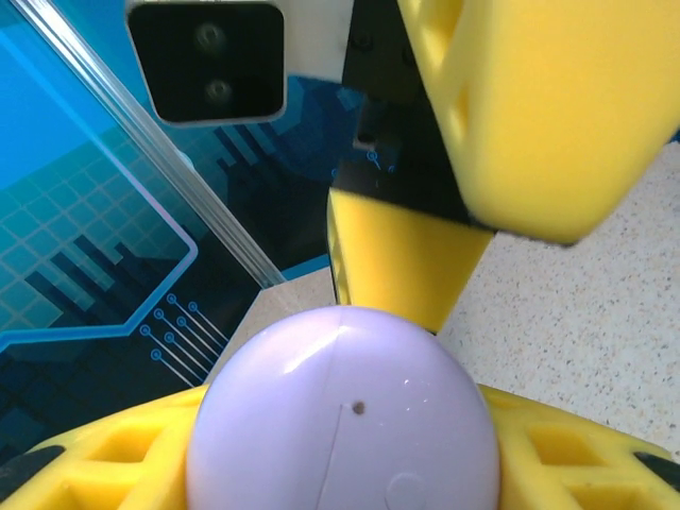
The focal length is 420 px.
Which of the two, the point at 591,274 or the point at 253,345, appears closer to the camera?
the point at 253,345

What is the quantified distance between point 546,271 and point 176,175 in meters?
0.647

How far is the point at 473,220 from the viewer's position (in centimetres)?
14.0

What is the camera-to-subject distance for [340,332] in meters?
0.061

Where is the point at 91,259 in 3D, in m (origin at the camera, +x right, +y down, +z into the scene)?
(-0.380, 0.008, 0.629)

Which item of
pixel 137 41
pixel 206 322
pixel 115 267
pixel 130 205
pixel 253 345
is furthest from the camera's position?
pixel 206 322

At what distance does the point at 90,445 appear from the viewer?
2.46 inches

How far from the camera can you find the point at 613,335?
334 millimetres

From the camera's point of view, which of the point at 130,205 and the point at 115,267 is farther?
the point at 130,205

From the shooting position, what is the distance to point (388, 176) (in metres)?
0.144

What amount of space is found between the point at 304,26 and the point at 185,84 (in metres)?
0.041

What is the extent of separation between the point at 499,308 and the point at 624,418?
6.32 inches

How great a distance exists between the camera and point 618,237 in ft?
1.344

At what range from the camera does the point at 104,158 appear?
0.691 m

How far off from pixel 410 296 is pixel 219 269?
742mm

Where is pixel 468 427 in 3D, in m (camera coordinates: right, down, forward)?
(0.018, 0.024, 0.058)

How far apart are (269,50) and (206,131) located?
2.171ft

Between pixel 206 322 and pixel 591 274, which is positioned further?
pixel 206 322

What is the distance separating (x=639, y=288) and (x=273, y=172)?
1.880 ft

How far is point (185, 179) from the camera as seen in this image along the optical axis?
2.556 feet

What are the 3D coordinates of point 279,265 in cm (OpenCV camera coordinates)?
(-12.8, 2.3, 88.7)

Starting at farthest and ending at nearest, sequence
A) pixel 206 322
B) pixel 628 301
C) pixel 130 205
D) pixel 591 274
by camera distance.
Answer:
pixel 206 322 > pixel 130 205 > pixel 591 274 > pixel 628 301

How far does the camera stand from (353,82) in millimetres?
125
